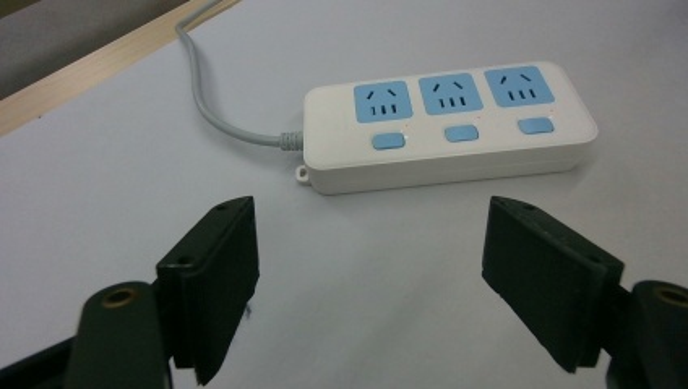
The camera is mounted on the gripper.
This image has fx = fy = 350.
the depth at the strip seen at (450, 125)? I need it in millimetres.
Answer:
about 207 mm
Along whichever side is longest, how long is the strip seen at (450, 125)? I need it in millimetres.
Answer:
about 168 mm
